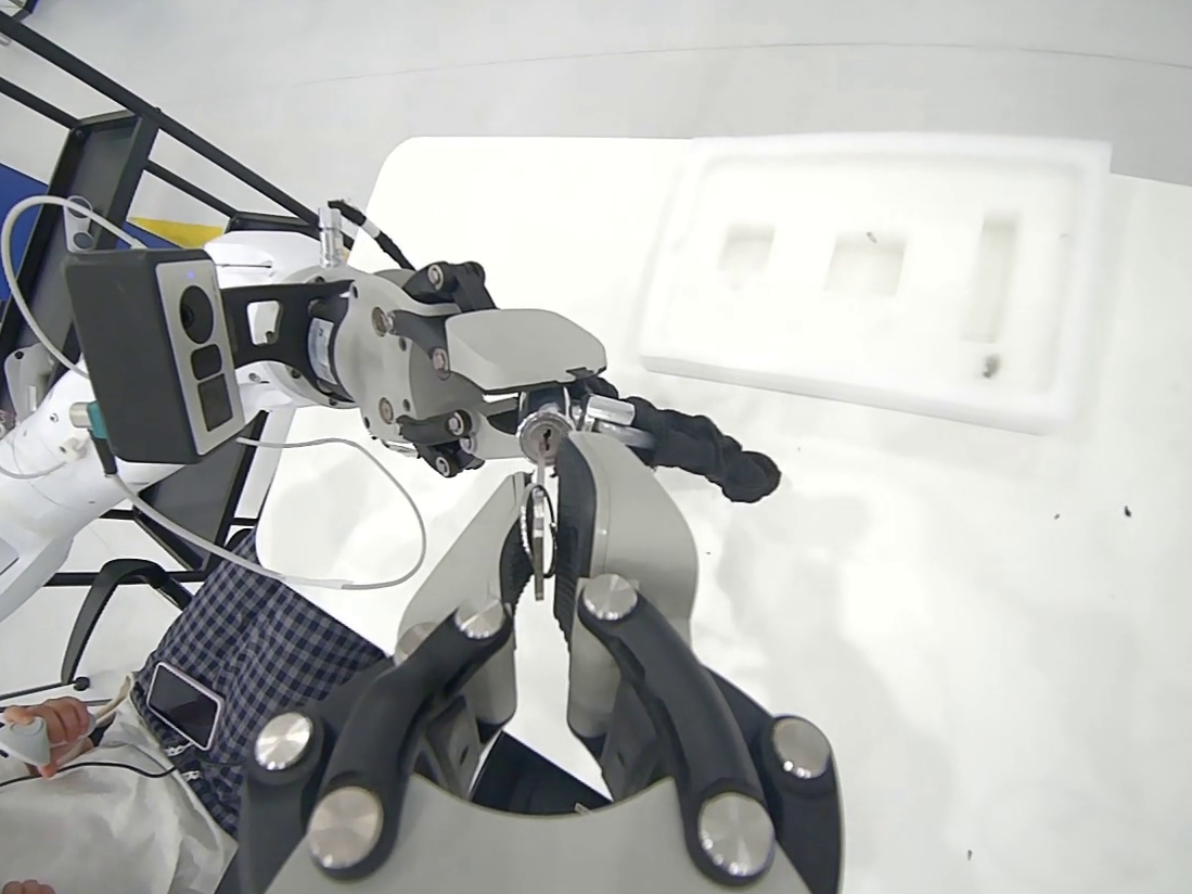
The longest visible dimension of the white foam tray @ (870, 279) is 32.7 centimetres.
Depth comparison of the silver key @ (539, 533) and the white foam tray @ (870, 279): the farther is the white foam tray.
